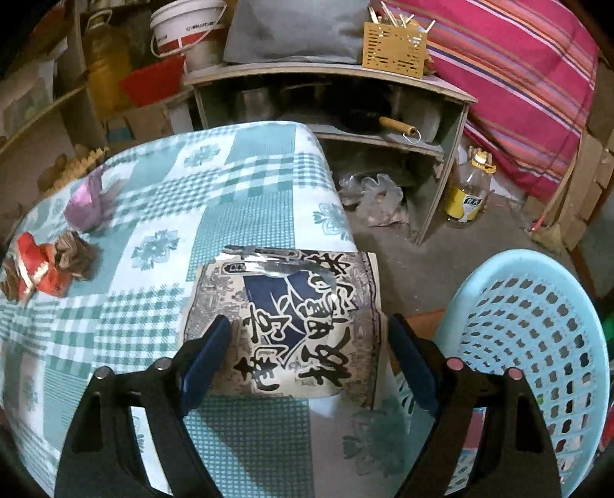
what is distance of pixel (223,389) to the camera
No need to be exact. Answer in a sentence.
Seen from the camera, pixel (223,389) lies at a depth of 9 centimetres.
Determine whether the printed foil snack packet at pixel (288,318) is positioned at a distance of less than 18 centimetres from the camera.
Yep
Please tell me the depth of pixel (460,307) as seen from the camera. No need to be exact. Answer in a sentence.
The distance between the lens and pixel (460,307) is 10 centimetres.
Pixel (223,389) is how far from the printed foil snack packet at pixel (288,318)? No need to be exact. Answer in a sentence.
Pixel (223,389) lies at a distance from the printed foil snack packet at pixel (288,318) of about 5 centimetres.
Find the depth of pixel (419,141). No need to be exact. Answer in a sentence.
In camera coordinates, pixel (419,141) has a depth of 57 centimetres.
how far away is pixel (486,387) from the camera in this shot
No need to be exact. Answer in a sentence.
Looking through the camera, pixel (486,387) is about 5 centimetres away.
